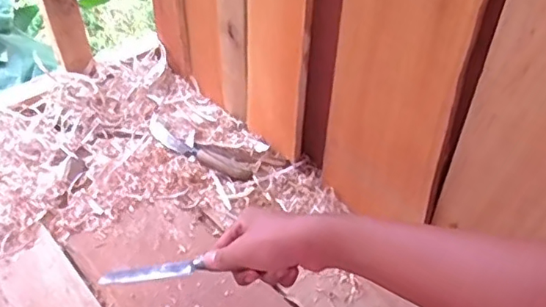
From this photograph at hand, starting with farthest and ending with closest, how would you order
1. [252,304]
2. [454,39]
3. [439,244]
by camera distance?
[252,304] > [454,39] > [439,244]

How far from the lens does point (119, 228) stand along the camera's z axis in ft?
2.56

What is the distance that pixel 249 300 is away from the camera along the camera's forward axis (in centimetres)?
69.7

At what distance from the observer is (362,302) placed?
68.5 centimetres

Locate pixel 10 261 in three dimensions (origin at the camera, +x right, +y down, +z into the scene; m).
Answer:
(-0.346, 0.142, 0.735)

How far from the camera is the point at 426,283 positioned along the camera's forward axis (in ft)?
1.56

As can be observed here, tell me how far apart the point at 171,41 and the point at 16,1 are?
3.723ft

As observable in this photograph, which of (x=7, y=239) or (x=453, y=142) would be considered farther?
(x=7, y=239)

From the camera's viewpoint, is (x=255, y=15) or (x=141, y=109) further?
(x=141, y=109)

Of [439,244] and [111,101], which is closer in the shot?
[439,244]

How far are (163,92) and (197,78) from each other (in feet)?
0.23

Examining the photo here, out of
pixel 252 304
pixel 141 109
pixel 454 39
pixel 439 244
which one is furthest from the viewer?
pixel 141 109

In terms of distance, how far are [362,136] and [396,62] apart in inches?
5.09

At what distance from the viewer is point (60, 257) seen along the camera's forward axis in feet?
2.42

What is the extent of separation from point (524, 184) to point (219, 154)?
45.3cm

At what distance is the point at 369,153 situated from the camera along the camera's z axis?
27.48 inches

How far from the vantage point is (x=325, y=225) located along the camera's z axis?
507 mm

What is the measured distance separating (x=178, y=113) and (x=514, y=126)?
1.890 ft

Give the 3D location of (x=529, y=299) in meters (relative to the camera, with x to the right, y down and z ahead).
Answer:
(0.198, 0.112, 0.430)

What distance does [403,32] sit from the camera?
0.56 meters

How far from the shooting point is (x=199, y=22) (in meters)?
0.88

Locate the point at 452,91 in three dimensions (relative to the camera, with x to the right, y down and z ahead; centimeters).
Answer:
(17.6, -6.1, 54.7)

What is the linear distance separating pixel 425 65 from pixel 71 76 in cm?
63.2
